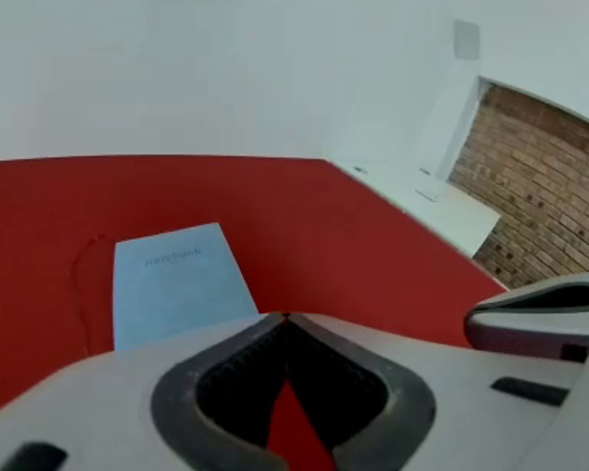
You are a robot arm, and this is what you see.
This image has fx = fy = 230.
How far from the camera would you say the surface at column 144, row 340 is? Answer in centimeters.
Approx. 19 cm.

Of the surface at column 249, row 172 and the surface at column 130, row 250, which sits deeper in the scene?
The surface at column 249, row 172.

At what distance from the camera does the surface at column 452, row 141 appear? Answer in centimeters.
Approx. 120 cm.

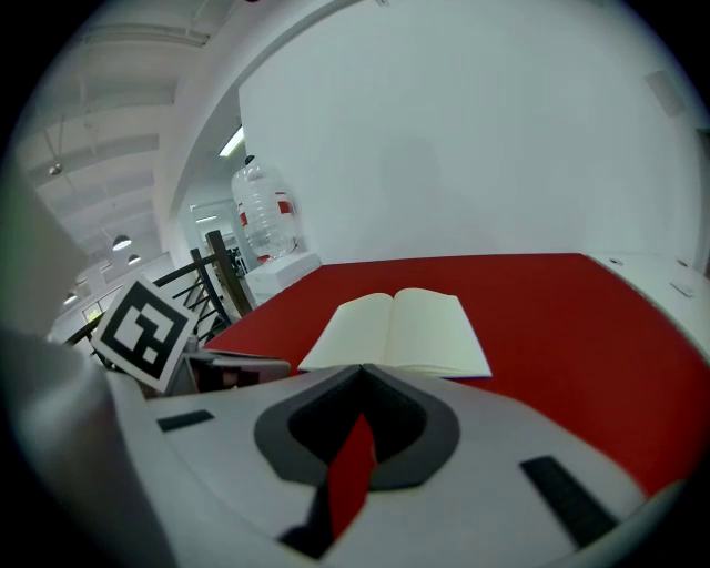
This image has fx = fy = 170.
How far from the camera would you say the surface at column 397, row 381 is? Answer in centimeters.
Approx. 8 cm.

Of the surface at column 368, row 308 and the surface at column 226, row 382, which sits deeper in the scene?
The surface at column 368, row 308.

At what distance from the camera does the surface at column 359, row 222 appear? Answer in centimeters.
Approx. 70 cm.

